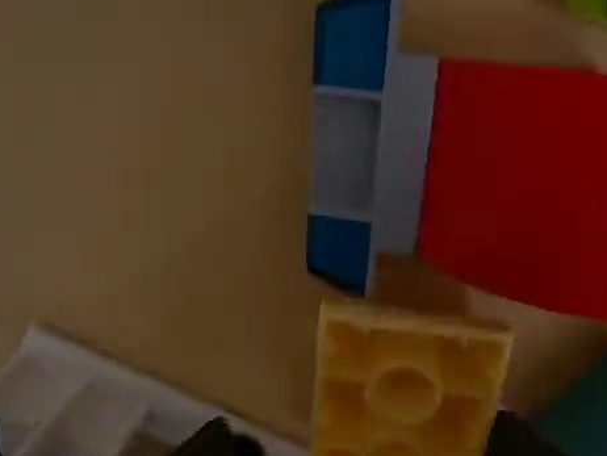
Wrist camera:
Work out how far the yellow brick at pixel column 409, row 430 is from the point at column 174, row 16. [meters] Roughly is fine. Answer in JSON. Answer: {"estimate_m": 0.09}
Work out how far the point at column 111, row 49 is from the red curved block at pixel column 547, row 179. [meters] Roughly is fine. Answer in JSON. Answer: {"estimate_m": 0.08}
Work out how far the point at column 388, row 96 is from the point at column 204, row 344. [meters] Roughly is fine. Answer in JSON. Answer: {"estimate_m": 0.07}
Work out how far the point at column 283, row 34 is from the point at column 121, row 93. [meters] Roughly is fine. Answer in JSON. Answer: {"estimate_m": 0.03}
